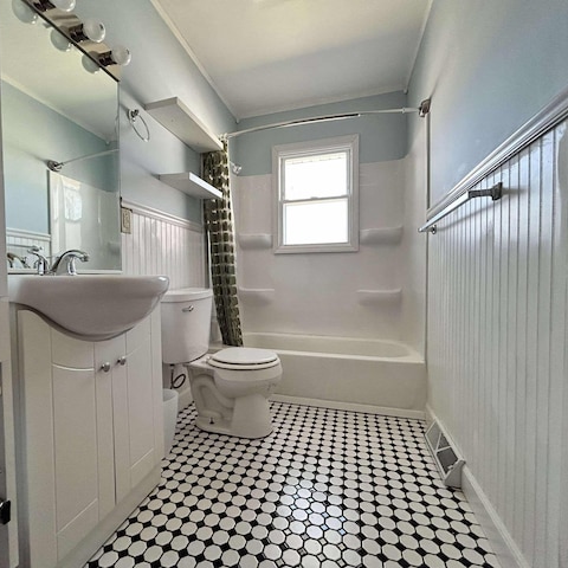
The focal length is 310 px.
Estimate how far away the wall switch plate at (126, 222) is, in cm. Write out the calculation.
Opposite edges: (126, 207), (126, 234)
Physical size: about 13.8 cm
Size in pixels = 234 - 207 = 27 px
Distance = focal length * physical size / size in pixels = 310 * 13.8 / 27 = 158.4 cm
